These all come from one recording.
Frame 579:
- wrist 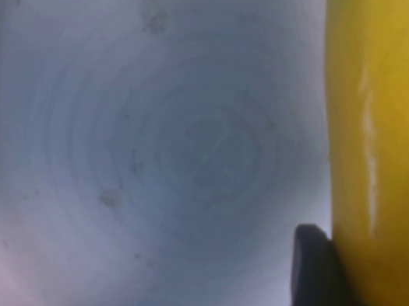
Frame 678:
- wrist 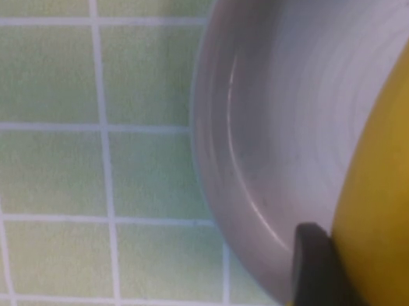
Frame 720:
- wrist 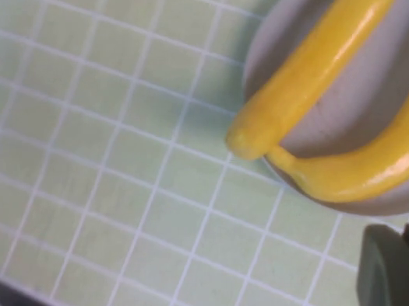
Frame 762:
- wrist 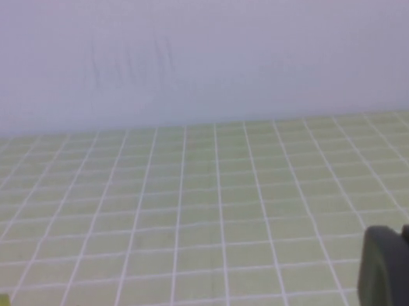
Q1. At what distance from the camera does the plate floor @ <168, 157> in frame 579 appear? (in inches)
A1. 6.2 inches.

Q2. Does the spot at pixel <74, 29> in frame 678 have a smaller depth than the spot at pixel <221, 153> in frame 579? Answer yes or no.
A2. No.

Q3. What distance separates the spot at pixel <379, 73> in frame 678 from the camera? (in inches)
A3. 6.9 inches.

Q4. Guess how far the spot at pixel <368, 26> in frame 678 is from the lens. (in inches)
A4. 6.7 inches.

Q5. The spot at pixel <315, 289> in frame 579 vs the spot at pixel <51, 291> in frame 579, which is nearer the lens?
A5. The spot at pixel <315, 289> in frame 579.

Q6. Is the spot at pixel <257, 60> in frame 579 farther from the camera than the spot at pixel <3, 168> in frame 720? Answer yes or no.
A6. No.

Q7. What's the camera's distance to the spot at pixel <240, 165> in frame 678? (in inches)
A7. 7.5 inches.

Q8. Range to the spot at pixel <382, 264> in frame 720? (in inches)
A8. 3.8 inches.

